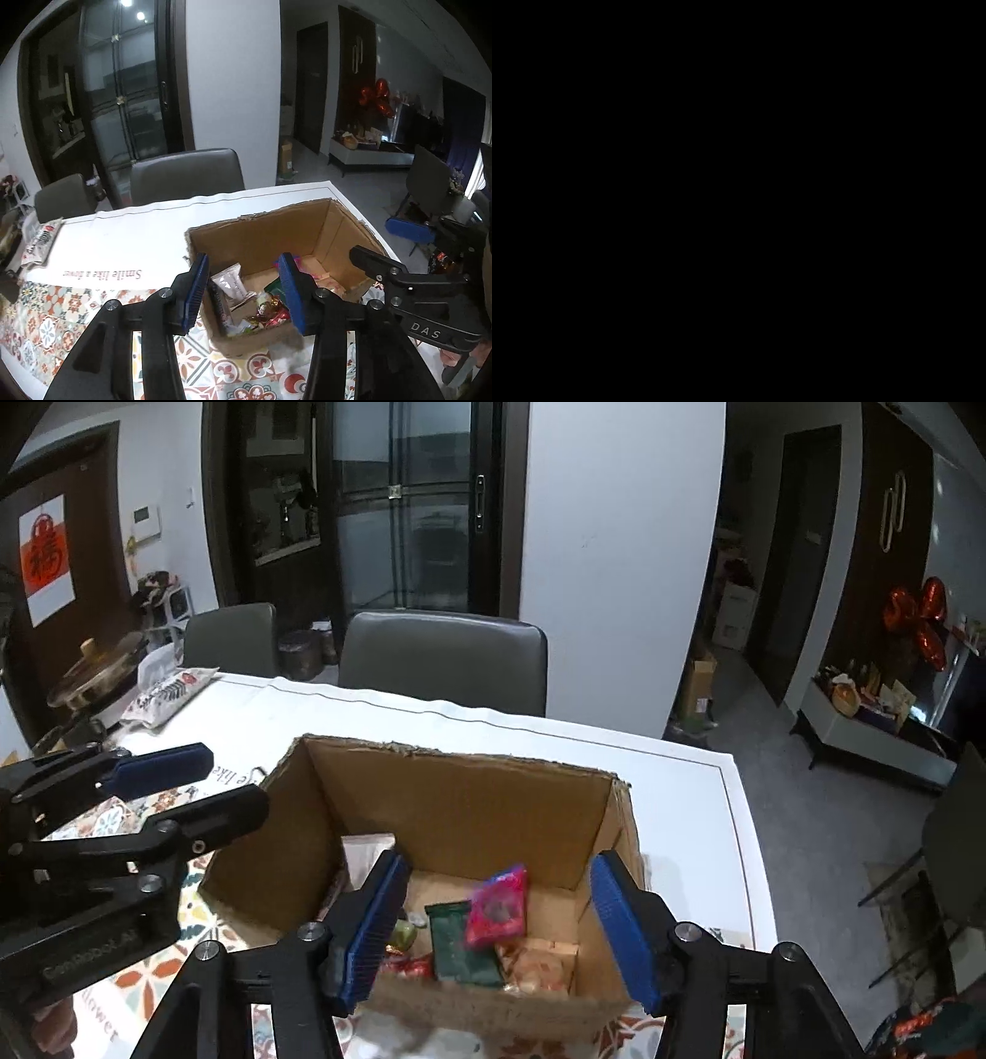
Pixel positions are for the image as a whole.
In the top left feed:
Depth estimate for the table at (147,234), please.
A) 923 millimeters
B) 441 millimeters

B

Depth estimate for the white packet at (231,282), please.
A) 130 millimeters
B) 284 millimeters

B

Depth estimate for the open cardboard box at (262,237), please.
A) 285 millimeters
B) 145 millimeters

A

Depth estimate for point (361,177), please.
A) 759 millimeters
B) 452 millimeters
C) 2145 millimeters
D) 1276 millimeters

C

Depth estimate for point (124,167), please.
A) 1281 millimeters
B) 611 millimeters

A

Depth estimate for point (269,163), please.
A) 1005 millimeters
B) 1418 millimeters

B

